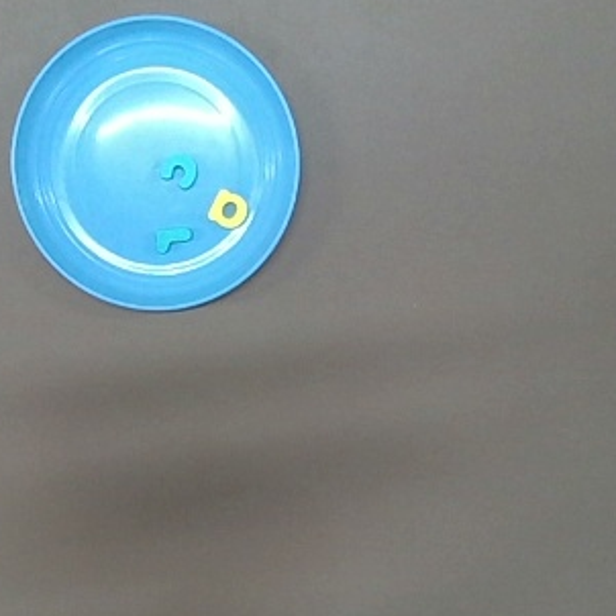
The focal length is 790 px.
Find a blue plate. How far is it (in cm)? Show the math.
Pixel: (154, 139)
Edge pixels: (156, 17), (156, 309)
Apparent span = 309 - 17 = 292 px
True span: about 19.7 cm
Distance = focal length * true span / apparent span = 790 * 19.7 / 292 = 53.3 cm
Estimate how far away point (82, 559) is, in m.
0.629
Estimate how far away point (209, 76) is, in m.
0.542
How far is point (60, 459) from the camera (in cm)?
61.2
